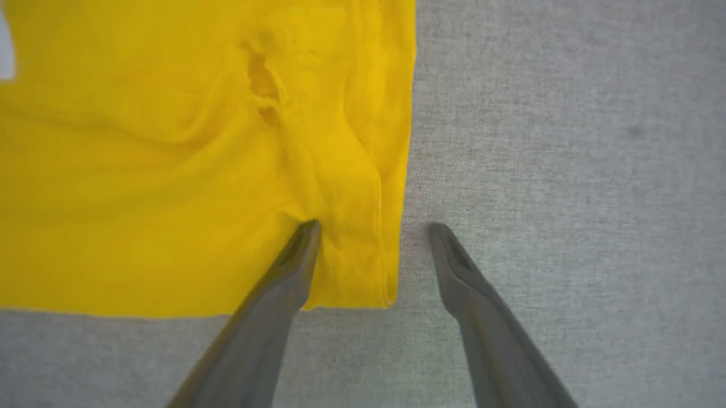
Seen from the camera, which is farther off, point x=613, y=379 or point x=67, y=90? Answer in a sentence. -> Point x=613, y=379 is deeper.
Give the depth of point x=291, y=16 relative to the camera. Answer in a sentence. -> I'd say 81mm.
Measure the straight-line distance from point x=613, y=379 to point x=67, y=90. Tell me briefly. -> Estimated: 228mm.
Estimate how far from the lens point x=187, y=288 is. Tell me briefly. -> Maybe 97mm.
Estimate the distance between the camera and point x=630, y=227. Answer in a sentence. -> That's 106mm.
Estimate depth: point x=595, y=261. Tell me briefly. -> Roughly 105mm.
